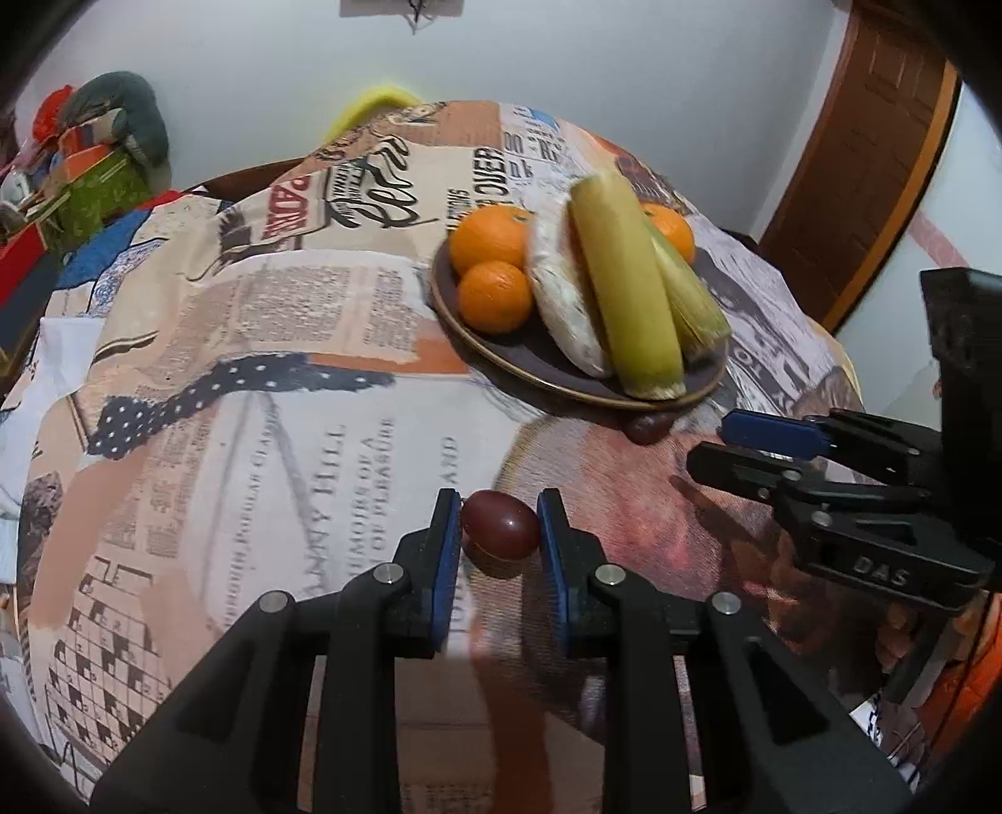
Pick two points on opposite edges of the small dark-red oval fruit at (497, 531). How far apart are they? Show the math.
Actual size ≈ 2.1 cm
Opposite edges: (485, 554), (516, 497)
Size in pixels = √((516 − 485)² + (554 − 497)²) = 65 px
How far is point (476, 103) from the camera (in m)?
0.499
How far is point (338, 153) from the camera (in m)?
0.456
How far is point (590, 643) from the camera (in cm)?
6.5
